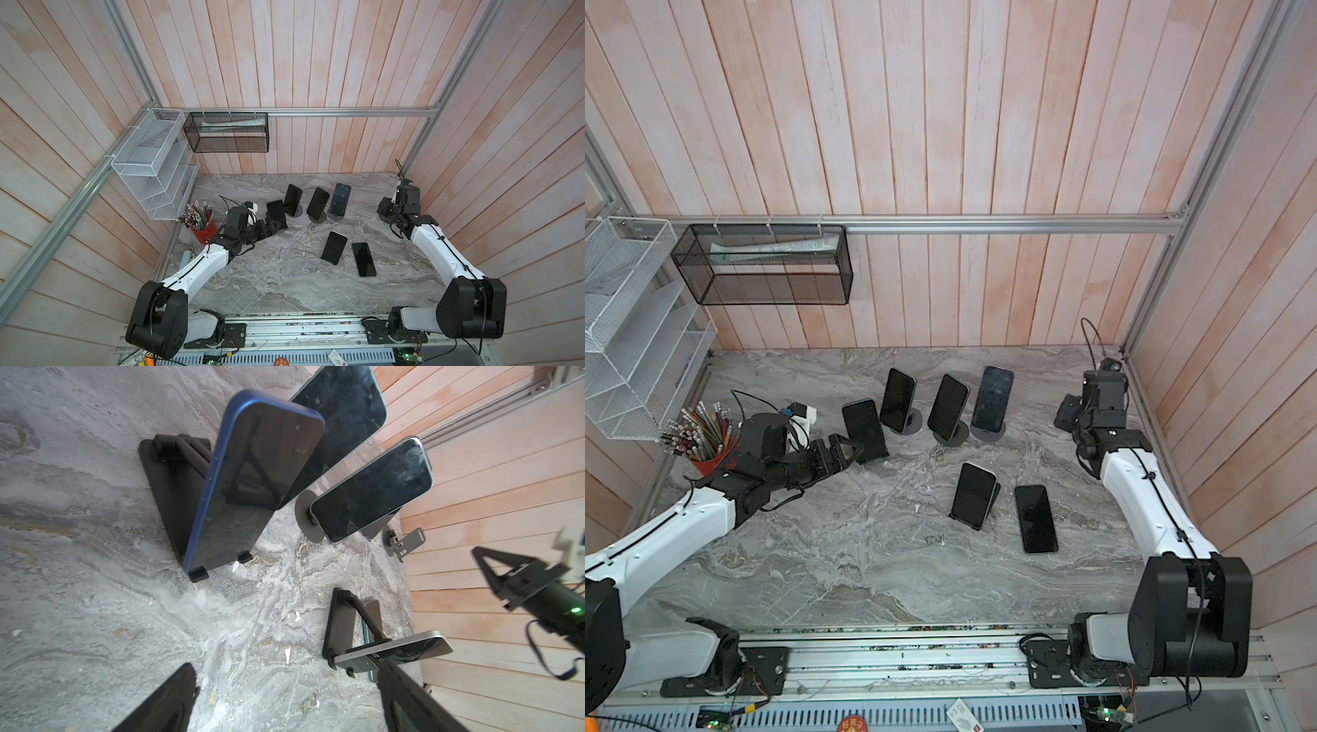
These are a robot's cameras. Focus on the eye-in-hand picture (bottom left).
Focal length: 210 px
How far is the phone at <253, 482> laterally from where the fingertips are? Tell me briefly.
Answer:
Probably 2.0 cm to the left.
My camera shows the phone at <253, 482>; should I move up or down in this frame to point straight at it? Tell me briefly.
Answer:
Shift up, then it points at the phone at <253, 482>.
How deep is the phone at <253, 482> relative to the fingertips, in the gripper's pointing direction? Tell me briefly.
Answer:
The phone at <253, 482>: 7.4 cm.
